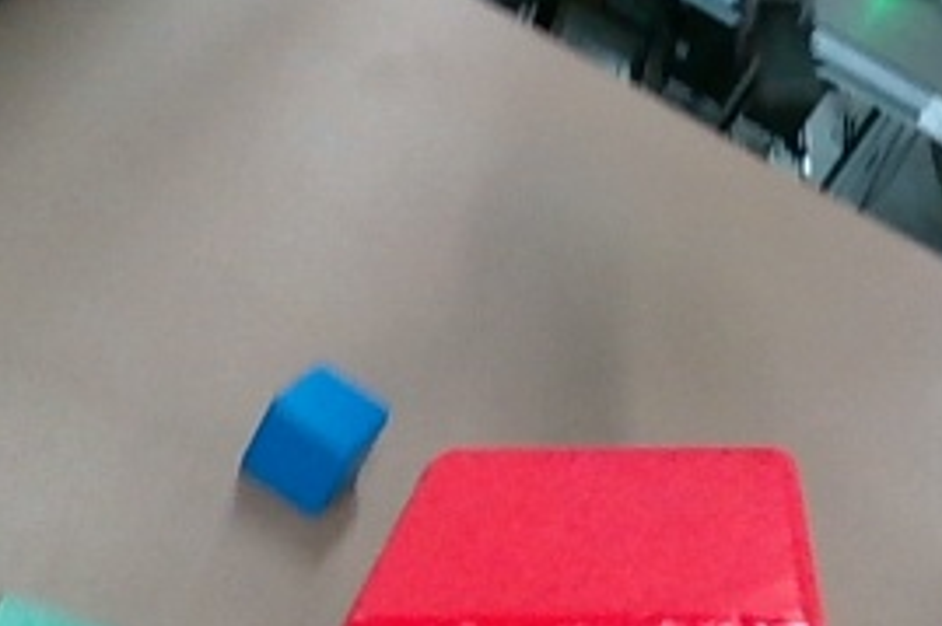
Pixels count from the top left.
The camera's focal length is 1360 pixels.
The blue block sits 721 millimeters from the camera.
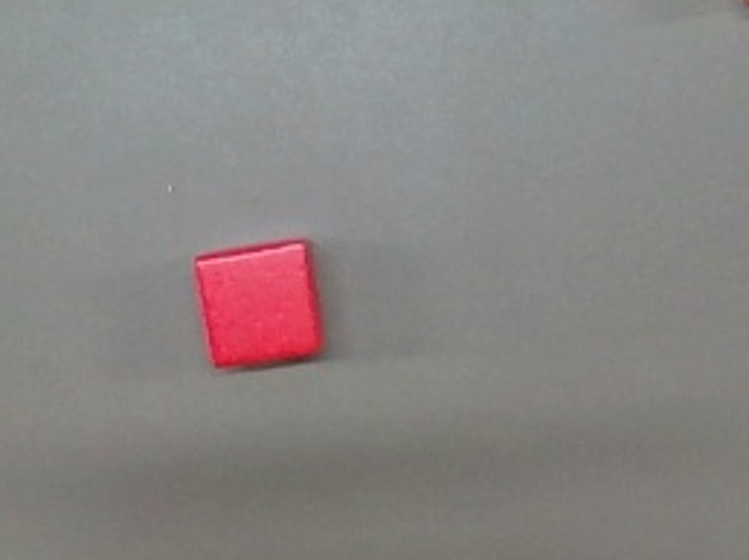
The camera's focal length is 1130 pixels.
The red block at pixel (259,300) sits 493 millimeters from the camera.
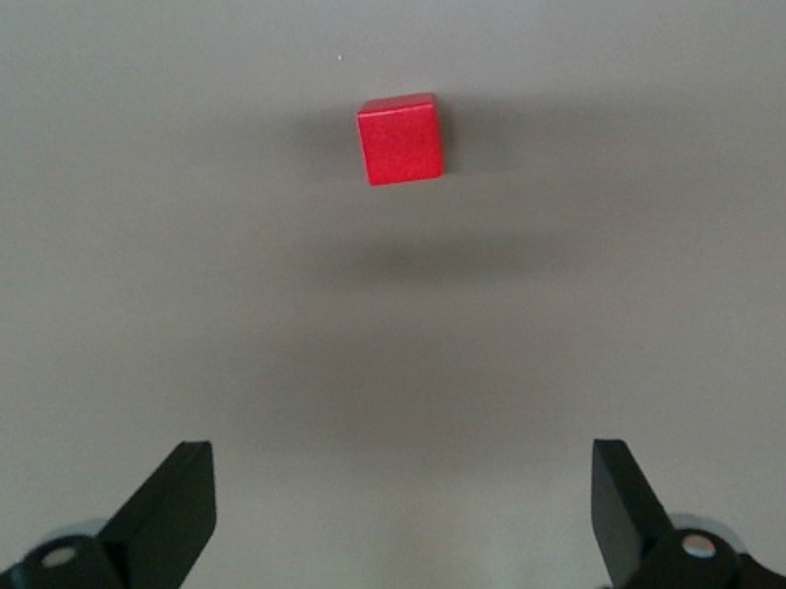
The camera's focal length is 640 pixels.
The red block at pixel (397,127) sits 408 millimeters from the camera.
